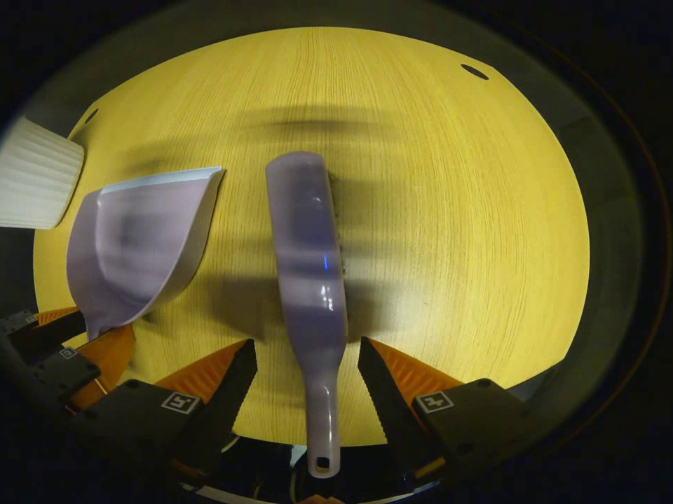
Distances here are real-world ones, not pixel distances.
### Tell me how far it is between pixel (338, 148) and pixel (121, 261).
23.6 centimetres

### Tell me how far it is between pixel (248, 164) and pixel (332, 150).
6.9 centimetres

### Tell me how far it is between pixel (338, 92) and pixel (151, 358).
35.8 centimetres

